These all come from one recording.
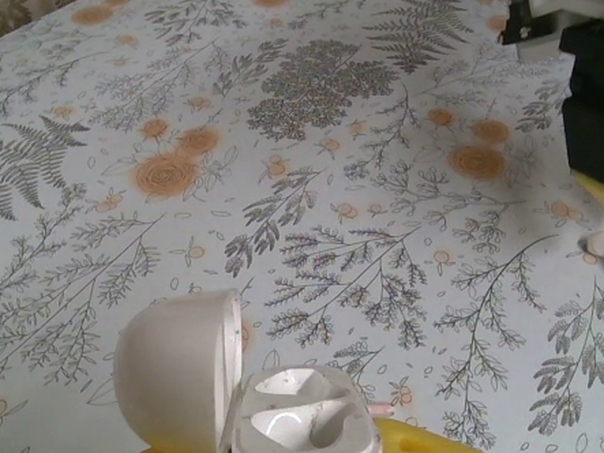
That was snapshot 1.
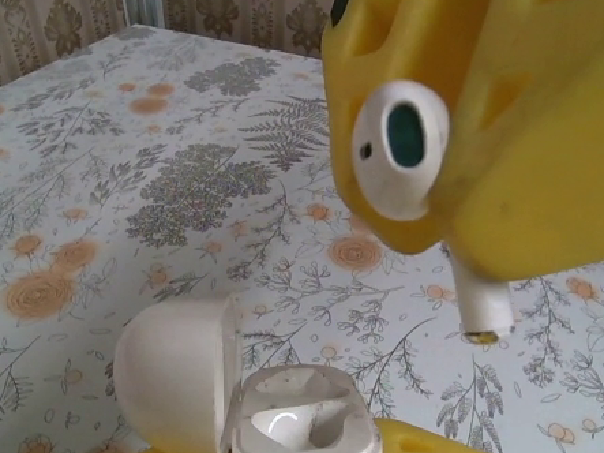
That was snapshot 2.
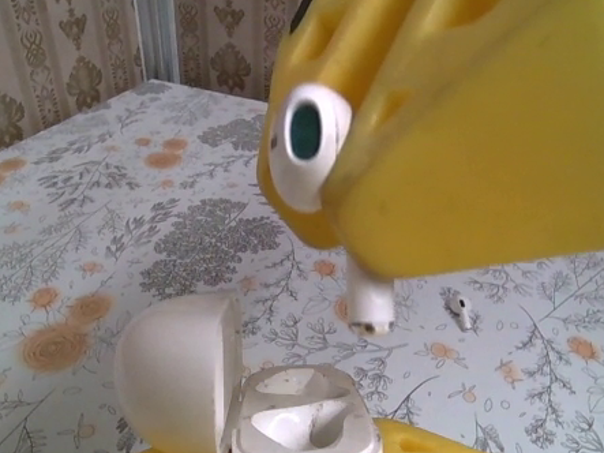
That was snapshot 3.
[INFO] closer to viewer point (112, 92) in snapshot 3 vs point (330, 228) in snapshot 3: Point (330, 228) in snapshot 3
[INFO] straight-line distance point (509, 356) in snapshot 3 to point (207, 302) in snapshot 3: 35 cm
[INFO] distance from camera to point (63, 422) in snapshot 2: 27 cm
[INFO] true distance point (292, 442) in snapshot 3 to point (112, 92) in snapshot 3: 79 cm
